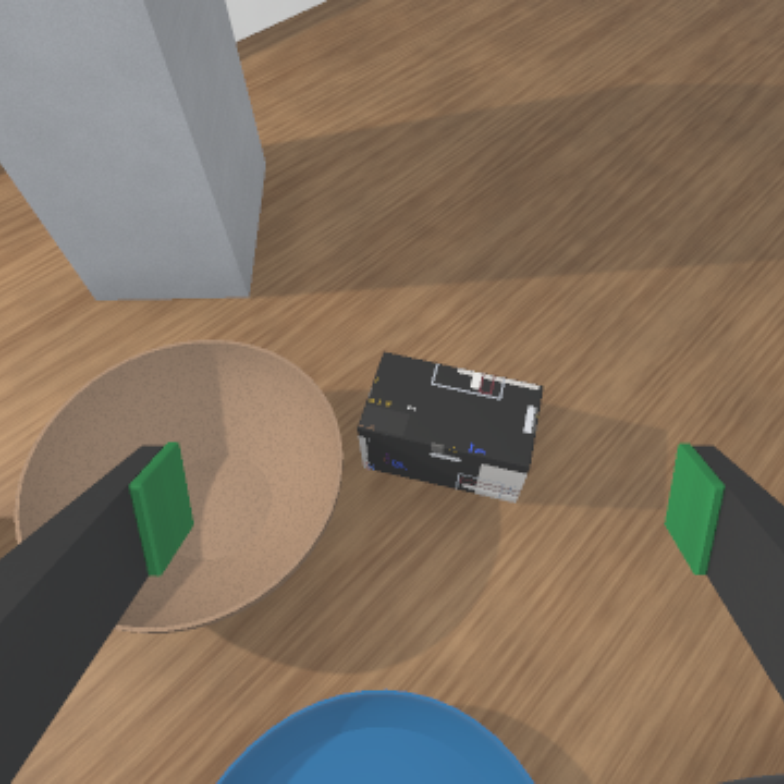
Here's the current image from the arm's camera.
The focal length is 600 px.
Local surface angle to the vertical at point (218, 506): 90°
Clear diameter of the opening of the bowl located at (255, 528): 12cm
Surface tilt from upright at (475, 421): 90°
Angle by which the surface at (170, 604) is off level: 45°
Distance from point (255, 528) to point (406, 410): 9cm
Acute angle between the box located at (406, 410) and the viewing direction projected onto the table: 72°
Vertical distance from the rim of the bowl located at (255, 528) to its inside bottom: 4cm
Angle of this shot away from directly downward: 31°
